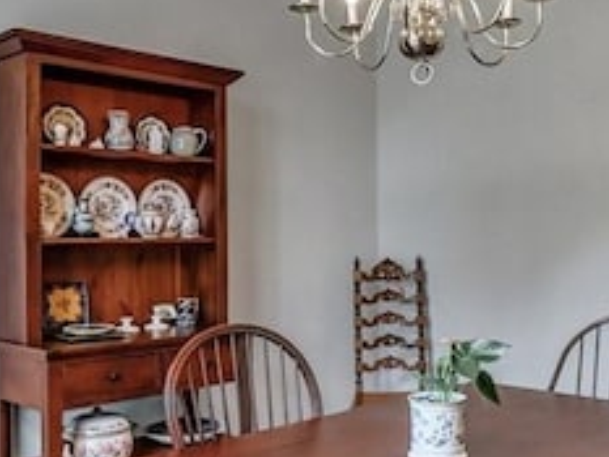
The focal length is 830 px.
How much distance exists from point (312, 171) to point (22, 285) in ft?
5.67

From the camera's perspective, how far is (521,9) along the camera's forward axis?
394 cm

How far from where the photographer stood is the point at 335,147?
14.6 feet

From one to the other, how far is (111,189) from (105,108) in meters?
0.34

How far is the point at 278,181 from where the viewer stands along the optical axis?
13.7 ft

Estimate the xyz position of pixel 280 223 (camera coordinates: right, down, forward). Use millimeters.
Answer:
(-104, -24, 4186)

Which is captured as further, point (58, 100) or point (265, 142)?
point (265, 142)

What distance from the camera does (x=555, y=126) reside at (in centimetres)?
385

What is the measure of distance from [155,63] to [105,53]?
22 centimetres

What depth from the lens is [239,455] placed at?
1.98m

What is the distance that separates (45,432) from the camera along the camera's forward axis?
2917 mm

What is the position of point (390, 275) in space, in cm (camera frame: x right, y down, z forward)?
(48, 26, 446)

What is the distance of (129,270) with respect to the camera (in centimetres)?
362

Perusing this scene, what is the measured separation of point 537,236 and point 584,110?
64 centimetres

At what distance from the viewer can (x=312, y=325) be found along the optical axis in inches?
170

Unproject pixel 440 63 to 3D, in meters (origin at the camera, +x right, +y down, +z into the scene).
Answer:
(0.73, -0.87, 4.33)

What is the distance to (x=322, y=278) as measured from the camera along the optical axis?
4.37 m

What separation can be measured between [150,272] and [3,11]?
3.90ft

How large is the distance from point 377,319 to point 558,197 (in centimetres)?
120

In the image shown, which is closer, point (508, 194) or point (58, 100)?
point (58, 100)

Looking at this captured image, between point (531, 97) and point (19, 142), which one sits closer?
point (19, 142)

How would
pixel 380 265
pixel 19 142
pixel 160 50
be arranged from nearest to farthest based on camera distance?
pixel 19 142
pixel 160 50
pixel 380 265

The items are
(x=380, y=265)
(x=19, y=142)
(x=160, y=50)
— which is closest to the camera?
(x=19, y=142)
